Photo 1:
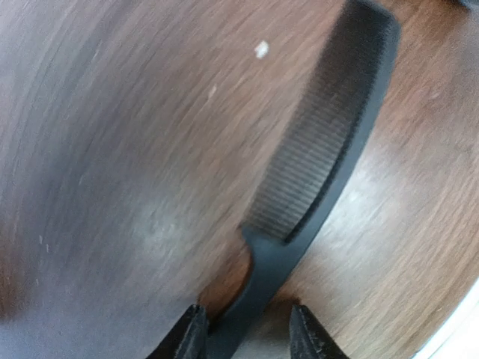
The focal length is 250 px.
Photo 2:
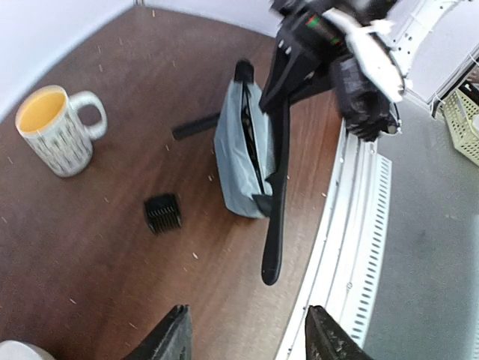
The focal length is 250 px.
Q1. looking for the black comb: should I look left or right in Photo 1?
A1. Right

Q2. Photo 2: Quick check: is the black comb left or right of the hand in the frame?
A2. Left

